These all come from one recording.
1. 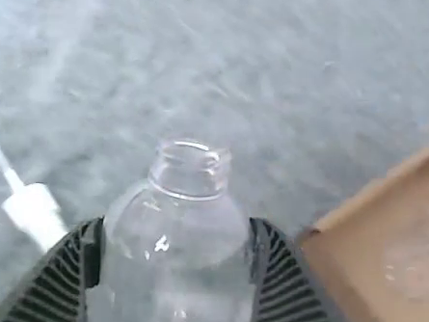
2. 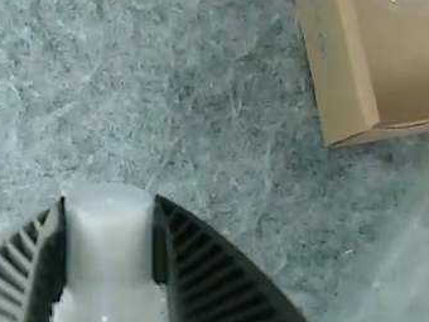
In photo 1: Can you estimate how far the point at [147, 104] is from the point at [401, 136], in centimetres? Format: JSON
{"estimate_cm": 18.5}
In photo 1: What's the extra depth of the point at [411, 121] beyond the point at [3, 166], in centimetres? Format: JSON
{"estimate_cm": 8.2}
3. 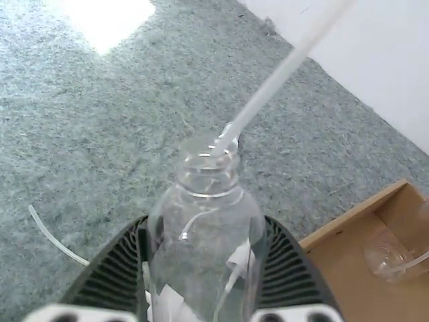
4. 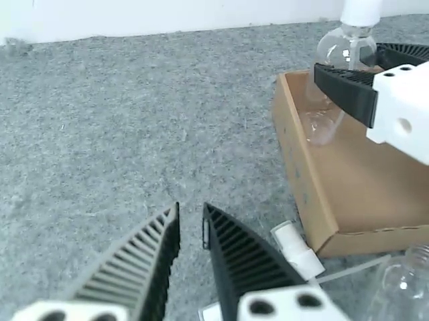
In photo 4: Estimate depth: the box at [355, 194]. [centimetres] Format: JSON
{"estimate_cm": 27.9}
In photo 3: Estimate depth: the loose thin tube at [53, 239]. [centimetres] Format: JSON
{"estimate_cm": 25.2}
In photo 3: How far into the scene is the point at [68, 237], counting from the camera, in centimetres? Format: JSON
{"estimate_cm": 25.5}
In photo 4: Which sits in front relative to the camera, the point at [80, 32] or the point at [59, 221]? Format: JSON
{"estimate": "point at [59, 221]"}
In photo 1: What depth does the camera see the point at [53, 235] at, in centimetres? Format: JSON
{"estimate_cm": 23.9}
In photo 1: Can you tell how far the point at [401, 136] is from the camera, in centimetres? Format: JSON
{"estimate_cm": 32.3}
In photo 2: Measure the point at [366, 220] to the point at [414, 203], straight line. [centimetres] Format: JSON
{"estimate_cm": 2.0}
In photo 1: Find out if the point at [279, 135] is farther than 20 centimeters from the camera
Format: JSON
{"estimate": true}
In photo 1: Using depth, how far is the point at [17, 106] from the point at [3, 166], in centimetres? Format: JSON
{"estimate_cm": 4.0}
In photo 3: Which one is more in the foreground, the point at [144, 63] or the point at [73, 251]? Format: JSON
{"estimate": "point at [73, 251]"}
